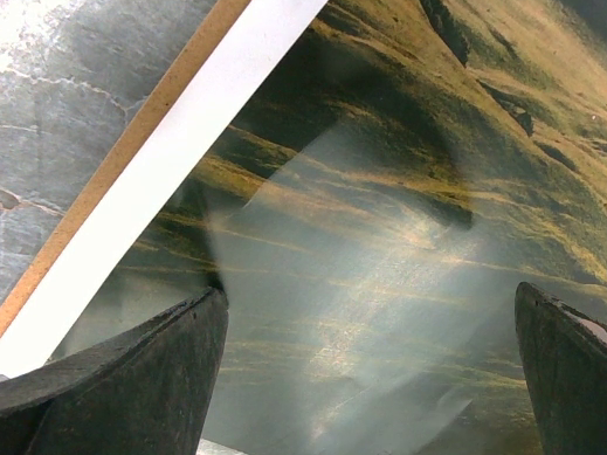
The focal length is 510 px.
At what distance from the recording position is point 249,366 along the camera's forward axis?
0.572 ft

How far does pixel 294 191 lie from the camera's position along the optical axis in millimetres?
143

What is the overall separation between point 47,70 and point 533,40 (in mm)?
118

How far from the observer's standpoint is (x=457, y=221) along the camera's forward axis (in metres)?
0.155

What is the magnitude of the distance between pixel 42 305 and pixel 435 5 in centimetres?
13.3

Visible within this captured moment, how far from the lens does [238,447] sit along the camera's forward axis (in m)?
0.196

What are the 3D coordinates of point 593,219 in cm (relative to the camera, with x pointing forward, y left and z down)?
(16.2, -10.0, -0.3)

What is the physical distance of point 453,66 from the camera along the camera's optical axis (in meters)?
0.129

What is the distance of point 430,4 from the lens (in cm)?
12.0

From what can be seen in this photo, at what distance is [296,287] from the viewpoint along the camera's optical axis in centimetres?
16.0

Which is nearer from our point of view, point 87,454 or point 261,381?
point 87,454

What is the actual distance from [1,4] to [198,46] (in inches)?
1.51

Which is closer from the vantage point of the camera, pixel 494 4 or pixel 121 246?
pixel 494 4

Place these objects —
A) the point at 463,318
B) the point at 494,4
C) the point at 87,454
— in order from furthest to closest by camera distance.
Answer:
the point at 463,318 → the point at 494,4 → the point at 87,454

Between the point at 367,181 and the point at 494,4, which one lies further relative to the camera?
the point at 367,181

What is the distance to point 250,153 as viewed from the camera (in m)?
0.135

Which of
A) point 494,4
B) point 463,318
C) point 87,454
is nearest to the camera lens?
point 87,454

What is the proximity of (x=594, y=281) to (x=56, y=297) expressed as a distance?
18.0cm

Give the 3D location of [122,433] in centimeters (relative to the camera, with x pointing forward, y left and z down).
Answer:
(9.4, 3.2, 3.6)

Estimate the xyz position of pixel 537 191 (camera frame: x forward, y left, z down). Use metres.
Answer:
(0.153, -0.075, -0.012)

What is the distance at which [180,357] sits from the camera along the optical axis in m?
0.120

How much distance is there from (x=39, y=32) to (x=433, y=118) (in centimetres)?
9.4

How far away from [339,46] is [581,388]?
94 mm
